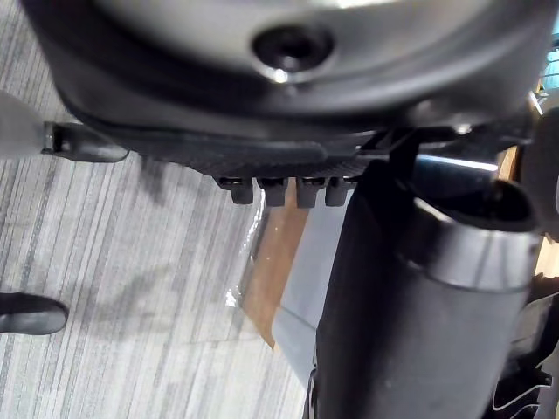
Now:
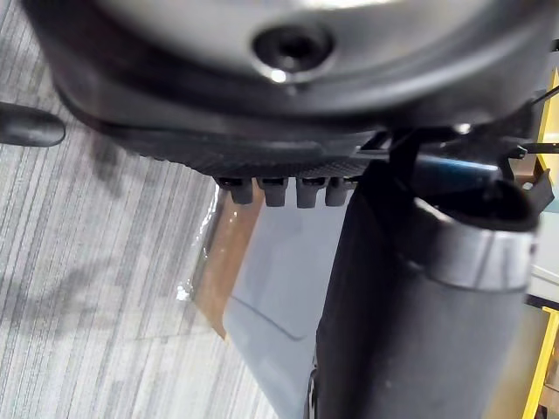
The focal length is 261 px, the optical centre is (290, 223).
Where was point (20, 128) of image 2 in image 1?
[91, 147]
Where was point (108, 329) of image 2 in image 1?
[165, 332]
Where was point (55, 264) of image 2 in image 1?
[120, 270]
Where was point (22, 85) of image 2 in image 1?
hidden
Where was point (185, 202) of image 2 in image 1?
[234, 211]
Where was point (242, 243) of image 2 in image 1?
[289, 251]
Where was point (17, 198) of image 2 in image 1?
[88, 210]
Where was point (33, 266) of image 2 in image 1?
[101, 272]
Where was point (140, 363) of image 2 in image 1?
[192, 366]
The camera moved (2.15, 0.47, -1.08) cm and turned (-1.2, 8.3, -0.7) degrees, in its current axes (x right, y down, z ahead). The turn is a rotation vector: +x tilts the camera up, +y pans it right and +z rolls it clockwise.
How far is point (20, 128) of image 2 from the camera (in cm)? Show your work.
Match in image 1: (91, 147)
Lens distortion: small
With the camera's turn undone = (91, 147) rotated by (1.2, -8.3, 0.7) degrees = (23, 127)
Shift in x = 23 - 20 = 3 px, too small to triangulate
Estimated depth ≈ 42.6 cm
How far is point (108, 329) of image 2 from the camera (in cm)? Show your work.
Match in image 1: (165, 332)
Lens distortion: small
With the camera's turn undone = (165, 332) rotated by (1.2, -8.3, 0.7) degrees = (115, 333)
Shift in x = 115 - 108 = 7 px, too small to triangulate
Estimated depth ≈ 61.1 cm
